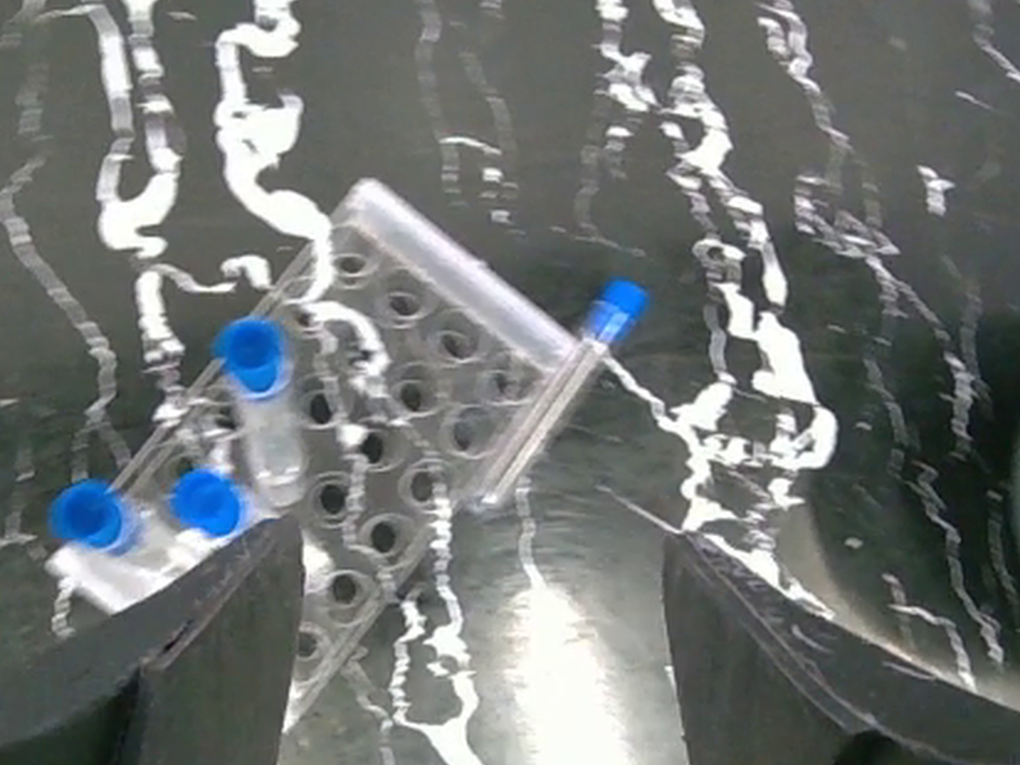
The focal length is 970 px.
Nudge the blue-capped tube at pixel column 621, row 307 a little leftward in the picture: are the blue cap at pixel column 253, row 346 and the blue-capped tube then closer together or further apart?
Closer together
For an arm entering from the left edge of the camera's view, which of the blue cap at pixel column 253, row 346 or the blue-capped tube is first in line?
The blue cap
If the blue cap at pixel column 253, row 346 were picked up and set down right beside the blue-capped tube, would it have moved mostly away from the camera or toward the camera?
Away from the camera
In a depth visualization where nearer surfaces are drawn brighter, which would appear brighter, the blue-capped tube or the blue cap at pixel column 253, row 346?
The blue cap
